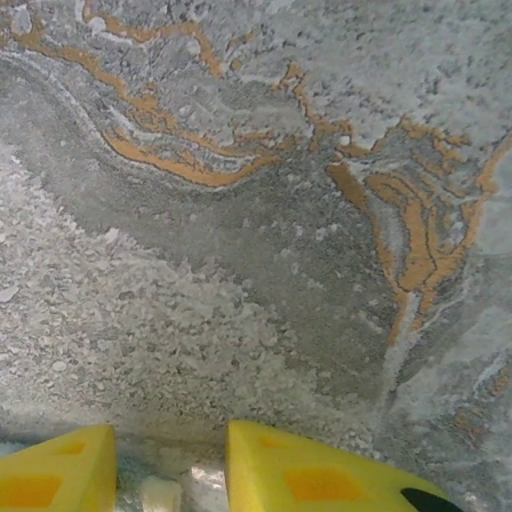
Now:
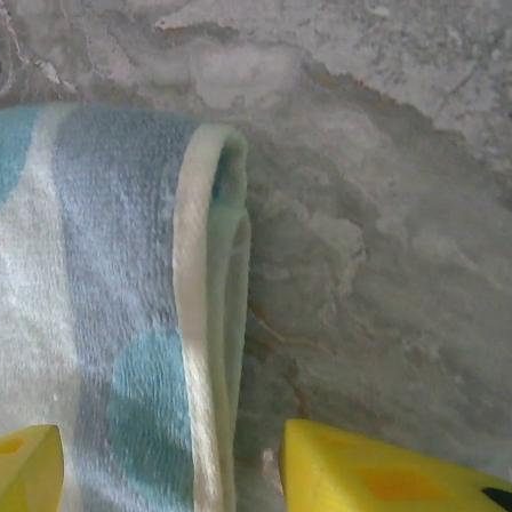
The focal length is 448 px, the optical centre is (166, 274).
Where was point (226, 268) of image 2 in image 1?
out of view
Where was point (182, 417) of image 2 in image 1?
out of view
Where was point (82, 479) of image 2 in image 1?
out of view
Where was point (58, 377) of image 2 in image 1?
out of view
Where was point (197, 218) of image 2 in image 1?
out of view
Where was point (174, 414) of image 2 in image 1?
out of view
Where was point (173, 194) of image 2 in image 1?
out of view
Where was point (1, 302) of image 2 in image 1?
out of view
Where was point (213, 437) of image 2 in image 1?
out of view
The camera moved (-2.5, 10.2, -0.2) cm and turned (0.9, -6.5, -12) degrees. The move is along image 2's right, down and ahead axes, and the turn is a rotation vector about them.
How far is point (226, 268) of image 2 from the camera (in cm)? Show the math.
In image 1: out of view, so can't triangulate
Estimated depth: about 9.0 cm
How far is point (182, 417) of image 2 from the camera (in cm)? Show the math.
In image 1: out of view, so can't triangulate
Estimated depth: about 9.3 cm
